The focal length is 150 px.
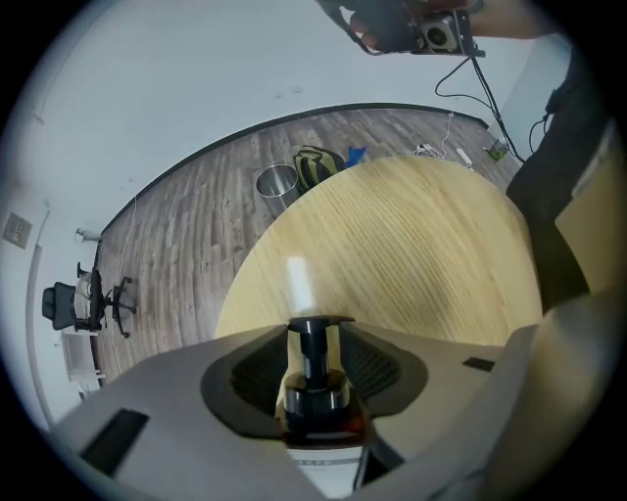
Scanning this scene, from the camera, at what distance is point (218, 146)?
148.3cm

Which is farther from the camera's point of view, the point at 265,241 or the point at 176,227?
the point at 176,227

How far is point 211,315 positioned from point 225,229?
0.697 metres

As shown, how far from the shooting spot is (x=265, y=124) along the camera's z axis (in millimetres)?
1462

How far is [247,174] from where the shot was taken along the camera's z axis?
53.68 inches

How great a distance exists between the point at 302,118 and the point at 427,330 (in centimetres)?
237.4

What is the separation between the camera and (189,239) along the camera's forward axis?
3.774 ft

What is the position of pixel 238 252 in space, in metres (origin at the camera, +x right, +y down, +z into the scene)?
(-0.574, 0.037, 1.053)

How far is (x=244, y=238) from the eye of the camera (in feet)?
3.581

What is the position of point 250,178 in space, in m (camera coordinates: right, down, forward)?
(-0.639, -0.697, 1.335)

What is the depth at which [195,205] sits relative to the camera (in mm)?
1297

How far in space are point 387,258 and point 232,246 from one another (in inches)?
46.07

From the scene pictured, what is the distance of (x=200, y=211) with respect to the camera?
125.6 centimetres

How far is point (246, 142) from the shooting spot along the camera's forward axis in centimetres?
155.9

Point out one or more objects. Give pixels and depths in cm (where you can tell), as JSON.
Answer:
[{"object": "round wooden desk", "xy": [421, 246], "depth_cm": 15.8}, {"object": "brown pump bottle", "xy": [315, 416]}]

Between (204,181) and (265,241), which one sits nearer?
(265,241)

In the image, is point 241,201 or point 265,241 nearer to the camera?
point 265,241

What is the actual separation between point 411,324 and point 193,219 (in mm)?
1751
